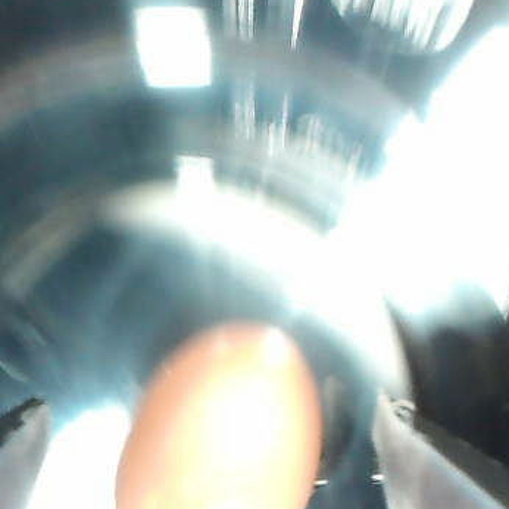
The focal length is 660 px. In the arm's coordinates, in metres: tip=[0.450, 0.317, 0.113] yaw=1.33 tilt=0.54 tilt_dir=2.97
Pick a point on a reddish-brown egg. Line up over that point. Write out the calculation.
Reddish-brown egg: at (216, 458)
Where the gripper would land: (227, 411)
Offset right in the picture: about -0.002 m
Offset up in the picture: about -0.011 m
Picture right, in the arm's axes = (cos(yaw), sin(yaw)) = (cos(1.33), sin(1.33)) = (0.238, 0.971)
Picture up, in the arm's axes = (-sin(yaw), cos(yaw)) = (-0.971, 0.238)
Move = offset right * picture right + offset up * picture up = -0.002 * (0.238, 0.971) + (-0.011) * (-0.971, 0.238) = (0.010, -0.005) m
Goal = tip + move = (0.450, 0.317) + (0.010, -0.005) = (0.460, 0.312) m
Distance to move = sqrt(0.010^2 + (-0.005)^2) = 0.011 m
Lined up before the move (within 0.02 m)? 0.011 < 0.02, so yes
